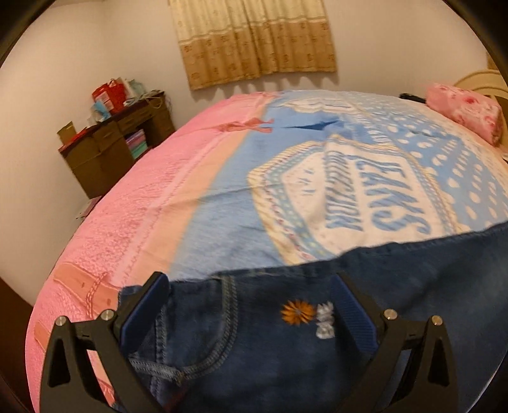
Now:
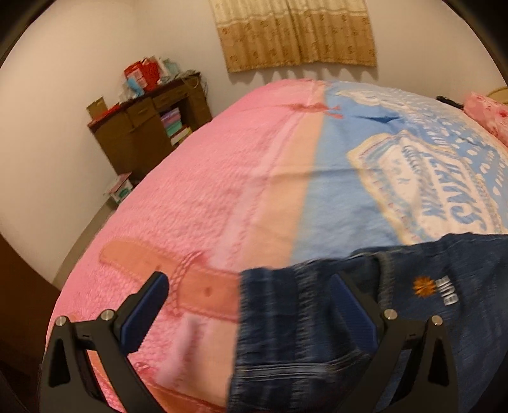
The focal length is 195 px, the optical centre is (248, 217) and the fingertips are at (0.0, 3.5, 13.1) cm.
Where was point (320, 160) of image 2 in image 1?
[217, 183]
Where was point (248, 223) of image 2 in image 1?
[140, 249]
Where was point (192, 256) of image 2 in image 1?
[102, 276]
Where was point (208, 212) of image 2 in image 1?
[115, 241]
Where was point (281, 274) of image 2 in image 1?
[144, 290]
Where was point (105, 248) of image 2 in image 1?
[57, 270]
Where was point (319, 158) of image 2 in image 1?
[216, 182]
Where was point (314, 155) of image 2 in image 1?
[213, 179]
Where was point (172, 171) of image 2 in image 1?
[104, 204]
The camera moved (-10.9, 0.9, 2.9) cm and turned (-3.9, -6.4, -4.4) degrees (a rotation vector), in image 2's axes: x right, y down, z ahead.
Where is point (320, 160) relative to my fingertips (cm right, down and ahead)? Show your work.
In image 1: (217, 183)
Lens distortion: too large to triangulate
Depth ≈ 24.8 cm
Right of the camera ≈ 10.1 cm
Down from the camera ≈ -7.9 cm
Offset = (right, down, depth) - fingertips = (10.1, -7.9, 24.8) - (0.0, 3.5, 13.1) = (10.1, -11.4, 11.7) cm
Would closing now pinch that exact spot? no
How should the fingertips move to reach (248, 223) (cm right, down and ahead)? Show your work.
In image 1: (140, 249)
Lens distortion: too large to triangulate
Depth ≈ 19.2 cm
Right of the camera = (x - centre x) * depth / focal length = (248 - 248) * 19.2 / 195 = 0.0 cm
Down from the camera = (y - centre y) * depth / focal length = (223 - 217) * 19.2 / 195 = 0.6 cm
Offset = (right, down, depth) - fingertips = (0.0, 0.6, 19.2) - (0.0, 3.5, 13.1) = (0.0, -2.9, 6.1) cm
Would closing now pinch that exact spot? no
